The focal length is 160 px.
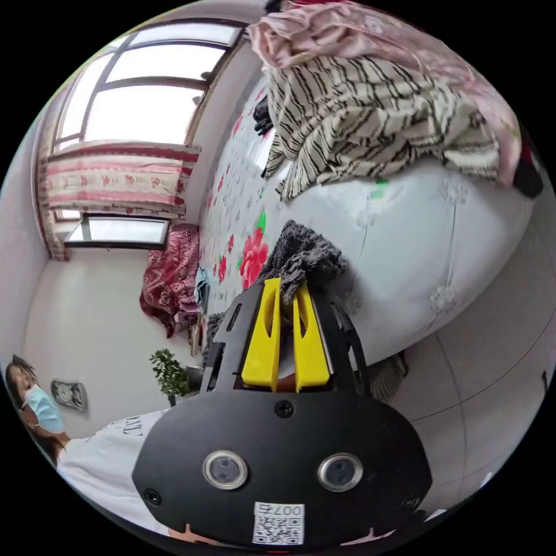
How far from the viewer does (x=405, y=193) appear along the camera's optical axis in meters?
0.15

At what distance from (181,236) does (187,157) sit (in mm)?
1013

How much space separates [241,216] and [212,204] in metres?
0.97

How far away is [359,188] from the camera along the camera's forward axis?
21.3 cm

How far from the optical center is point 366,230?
0.21m

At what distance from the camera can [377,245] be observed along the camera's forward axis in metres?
0.20

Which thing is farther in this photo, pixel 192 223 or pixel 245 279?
pixel 192 223

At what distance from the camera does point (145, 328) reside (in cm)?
153.1

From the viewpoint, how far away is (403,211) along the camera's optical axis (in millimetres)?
160

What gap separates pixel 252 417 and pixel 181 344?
209.2cm

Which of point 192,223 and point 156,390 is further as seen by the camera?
point 192,223

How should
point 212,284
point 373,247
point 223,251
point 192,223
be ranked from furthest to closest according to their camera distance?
point 192,223 → point 212,284 → point 223,251 → point 373,247

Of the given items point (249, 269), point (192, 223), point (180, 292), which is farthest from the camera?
point (192, 223)

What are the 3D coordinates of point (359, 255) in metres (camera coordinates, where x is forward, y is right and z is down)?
(0.219, 0.116, -0.043)

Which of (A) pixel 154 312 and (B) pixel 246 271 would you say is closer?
(B) pixel 246 271

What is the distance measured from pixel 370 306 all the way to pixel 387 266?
0.192 feet

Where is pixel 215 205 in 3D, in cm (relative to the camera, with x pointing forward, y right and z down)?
(124.9, -56.1, -67.8)

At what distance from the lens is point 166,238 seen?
5.952 feet

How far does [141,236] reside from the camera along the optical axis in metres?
1.65

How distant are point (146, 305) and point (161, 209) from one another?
1.21 metres

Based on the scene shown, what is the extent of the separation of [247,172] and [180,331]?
1861 mm

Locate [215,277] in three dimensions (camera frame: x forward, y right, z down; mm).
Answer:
(1003, -416, -48)

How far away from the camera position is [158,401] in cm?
117.3
